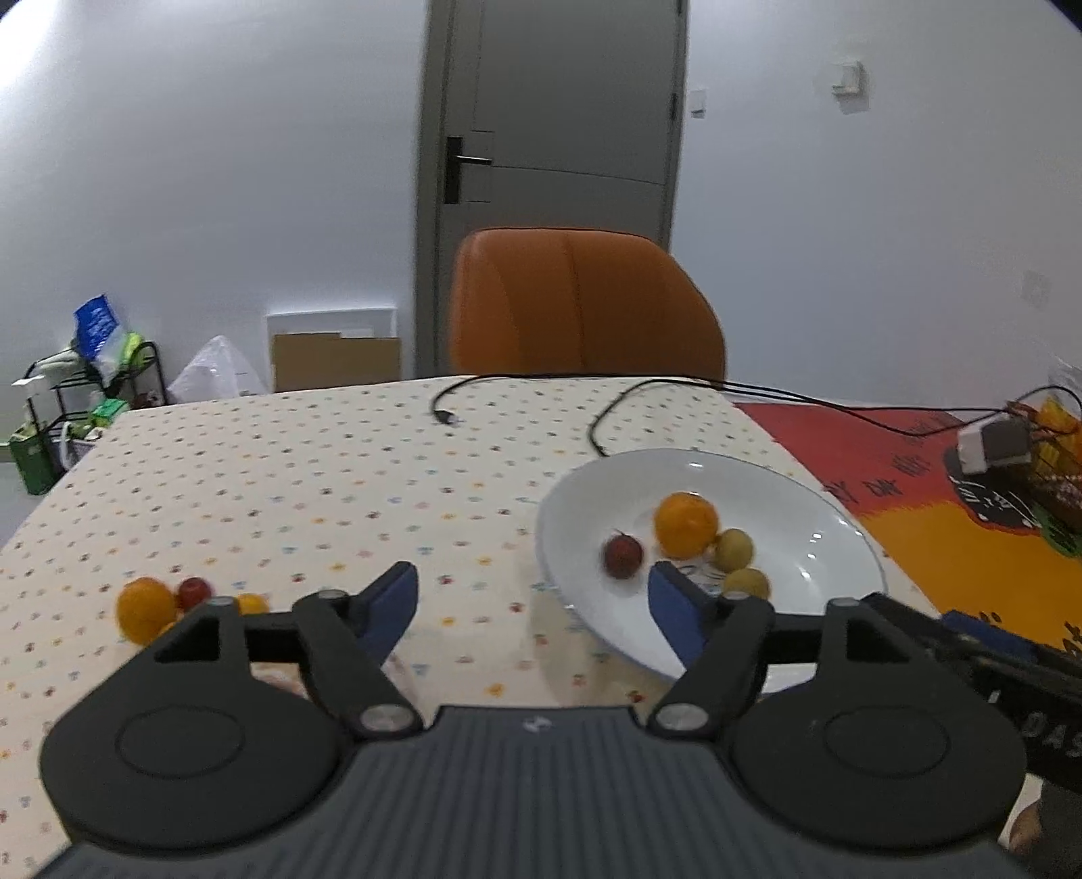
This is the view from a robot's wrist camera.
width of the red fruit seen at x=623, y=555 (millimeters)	25
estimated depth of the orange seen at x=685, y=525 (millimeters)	285
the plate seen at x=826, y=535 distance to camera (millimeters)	288
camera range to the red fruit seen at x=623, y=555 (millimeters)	276
